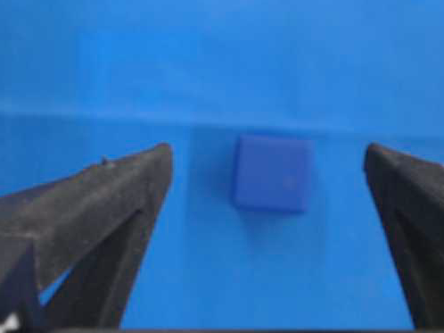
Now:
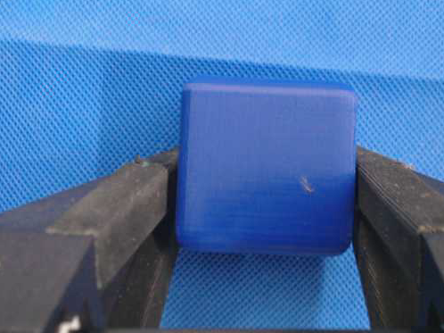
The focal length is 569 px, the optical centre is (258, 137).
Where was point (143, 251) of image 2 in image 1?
on the gripper
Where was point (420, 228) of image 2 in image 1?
on the gripper
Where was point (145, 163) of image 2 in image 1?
on the gripper
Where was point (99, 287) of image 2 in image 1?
on the gripper
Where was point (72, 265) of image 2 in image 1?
on the gripper
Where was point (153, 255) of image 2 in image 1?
on the gripper
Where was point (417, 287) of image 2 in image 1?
on the gripper
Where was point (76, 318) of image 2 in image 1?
on the gripper
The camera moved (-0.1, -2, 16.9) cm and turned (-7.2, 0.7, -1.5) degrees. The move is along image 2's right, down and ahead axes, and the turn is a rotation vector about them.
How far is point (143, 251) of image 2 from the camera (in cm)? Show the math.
In image 1: it moves with the camera, so can't triangulate
Estimated depth ≈ 13.6 cm
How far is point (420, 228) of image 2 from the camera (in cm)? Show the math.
In image 1: it moves with the camera, so can't triangulate
Estimated depth ≈ 10.0 cm
